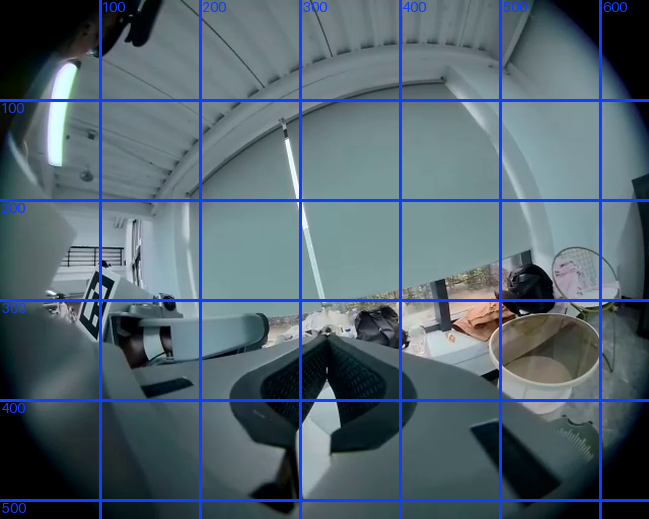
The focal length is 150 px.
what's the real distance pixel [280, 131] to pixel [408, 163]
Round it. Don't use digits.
one hundred twenty-five centimetres

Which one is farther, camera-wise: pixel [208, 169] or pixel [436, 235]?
pixel [208, 169]

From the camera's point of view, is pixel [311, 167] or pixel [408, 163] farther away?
pixel [311, 167]

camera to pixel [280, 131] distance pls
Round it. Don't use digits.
one hundred twenty-three centimetres

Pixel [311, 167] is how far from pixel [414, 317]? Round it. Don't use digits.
one hundred fifty-four centimetres

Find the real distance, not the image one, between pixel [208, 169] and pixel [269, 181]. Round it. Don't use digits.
one hundred seven centimetres

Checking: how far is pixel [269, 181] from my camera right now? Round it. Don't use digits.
one hundred twenty-five centimetres

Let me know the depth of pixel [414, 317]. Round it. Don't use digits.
one hundred twenty centimetres

